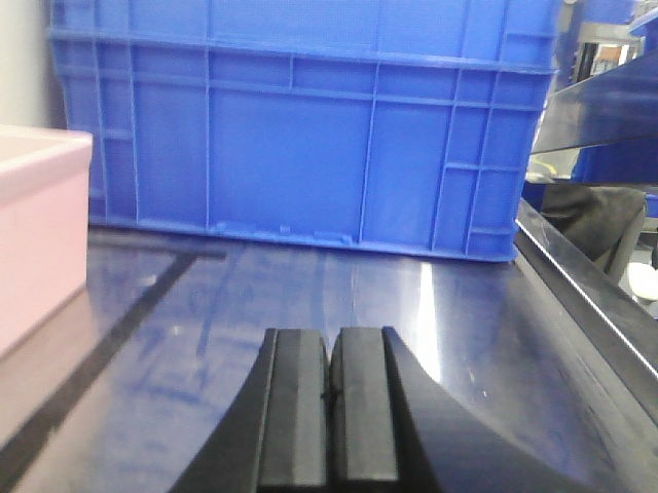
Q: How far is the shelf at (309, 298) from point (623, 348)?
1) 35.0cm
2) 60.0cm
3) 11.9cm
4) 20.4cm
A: 4)
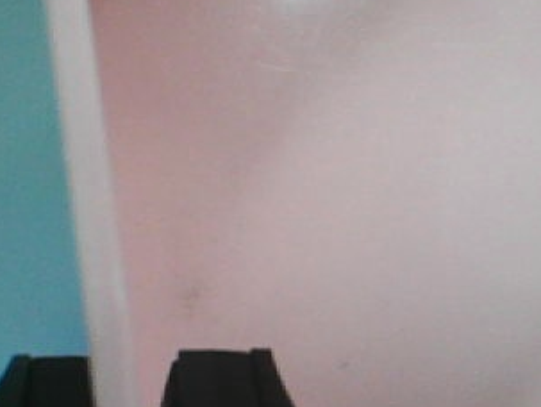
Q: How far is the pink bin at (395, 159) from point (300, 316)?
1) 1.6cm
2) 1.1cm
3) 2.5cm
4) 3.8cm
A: 4)
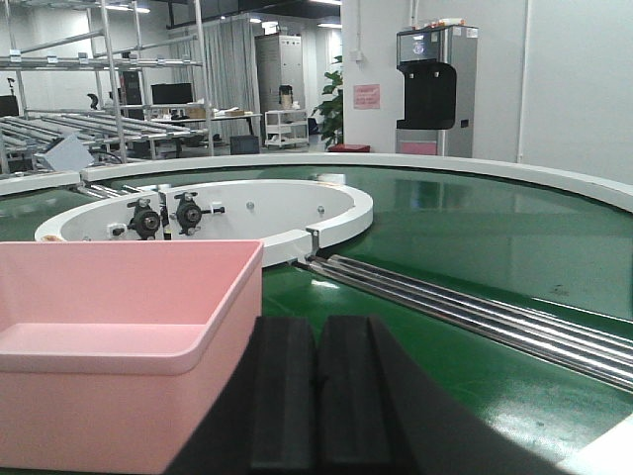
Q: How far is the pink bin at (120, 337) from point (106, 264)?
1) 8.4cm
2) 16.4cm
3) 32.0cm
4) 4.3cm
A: 1)
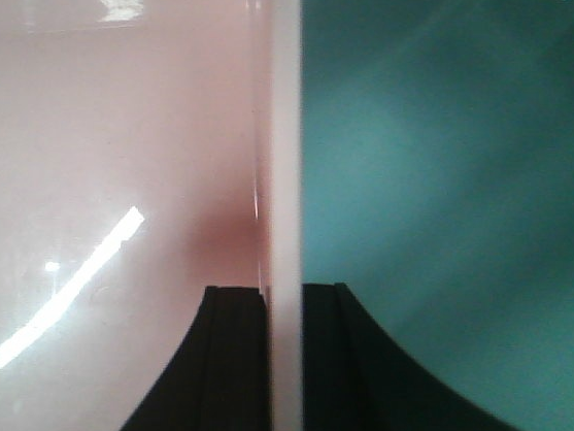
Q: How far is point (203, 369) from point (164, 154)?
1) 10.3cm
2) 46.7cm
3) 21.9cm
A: 1)
